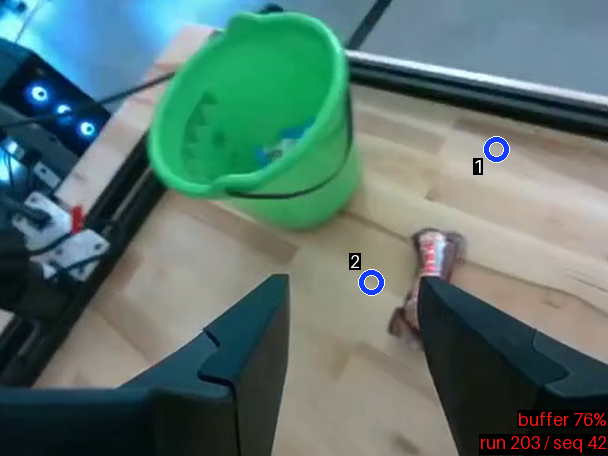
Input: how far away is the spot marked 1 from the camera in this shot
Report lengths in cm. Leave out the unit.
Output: 36.9
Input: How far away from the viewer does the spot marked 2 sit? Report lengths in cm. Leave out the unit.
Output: 36.7
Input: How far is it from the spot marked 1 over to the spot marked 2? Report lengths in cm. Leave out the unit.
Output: 15.8
